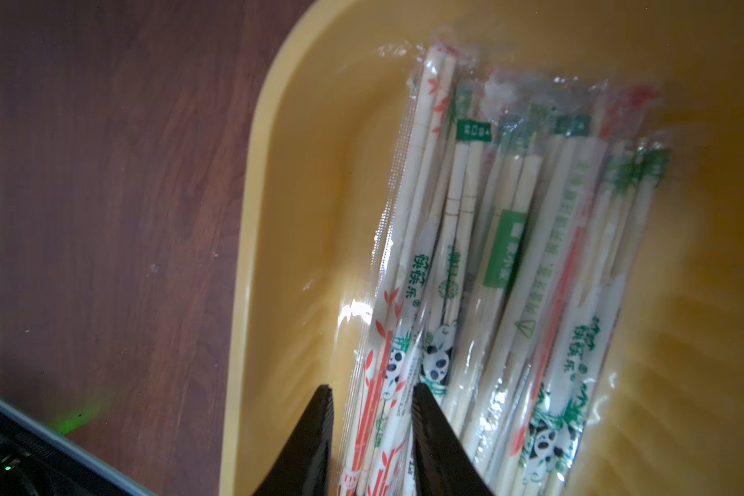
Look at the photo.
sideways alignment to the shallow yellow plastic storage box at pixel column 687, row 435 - Right 104 mm.
